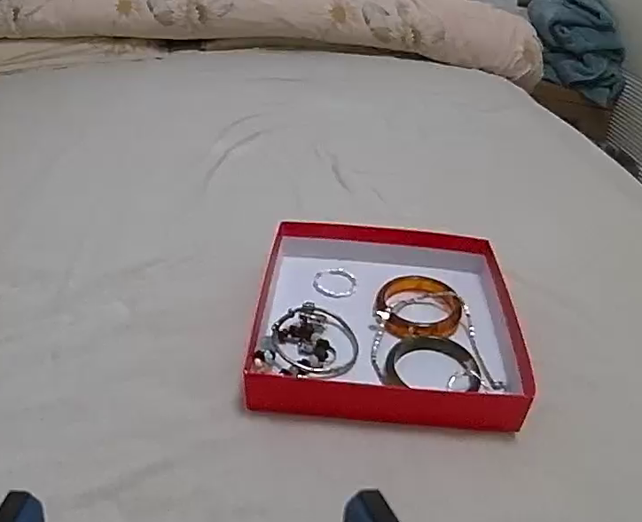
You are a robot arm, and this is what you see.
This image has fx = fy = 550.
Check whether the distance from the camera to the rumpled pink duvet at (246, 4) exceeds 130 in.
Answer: Nope
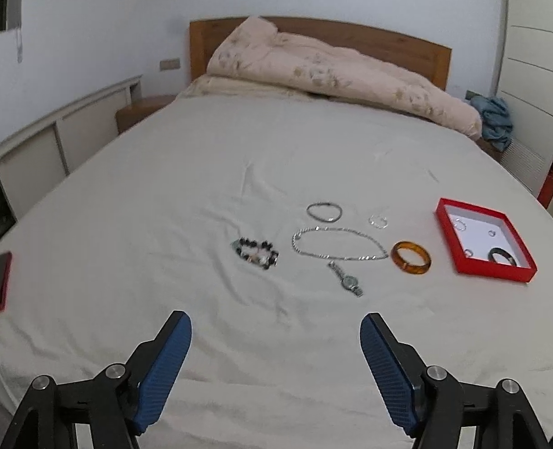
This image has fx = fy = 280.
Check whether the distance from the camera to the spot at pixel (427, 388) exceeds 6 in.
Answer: Nope
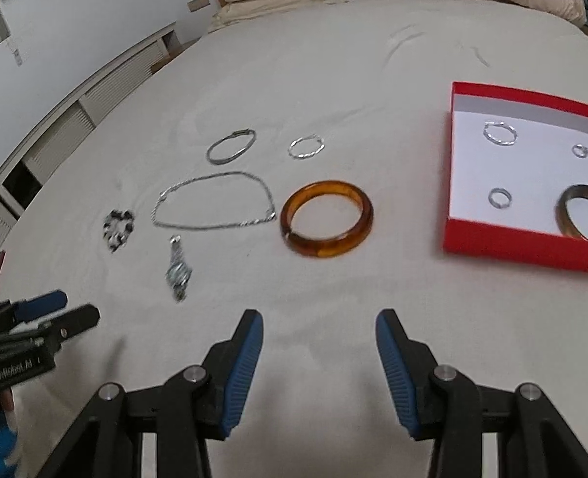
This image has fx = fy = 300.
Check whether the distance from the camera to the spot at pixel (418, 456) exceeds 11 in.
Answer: Nope
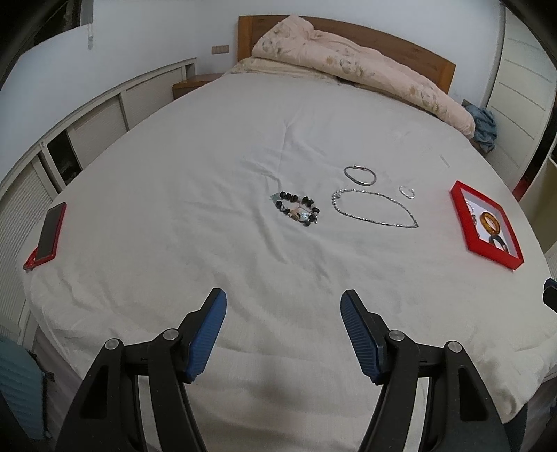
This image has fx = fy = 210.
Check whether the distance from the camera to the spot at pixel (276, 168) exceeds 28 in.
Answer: Nope
